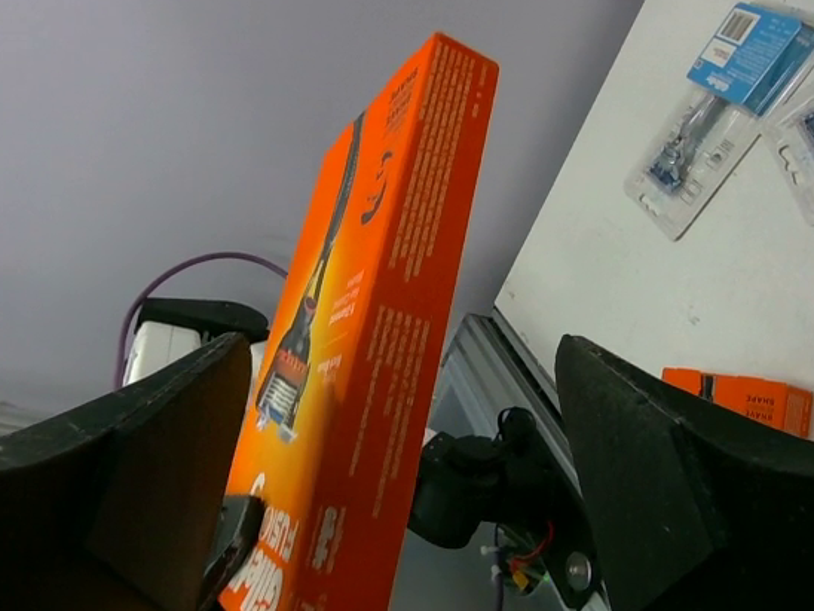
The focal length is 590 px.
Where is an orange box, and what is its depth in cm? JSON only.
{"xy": [779, 405], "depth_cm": 35.8}
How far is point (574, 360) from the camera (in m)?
0.129
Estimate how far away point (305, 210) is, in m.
0.699
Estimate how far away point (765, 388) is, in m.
0.368
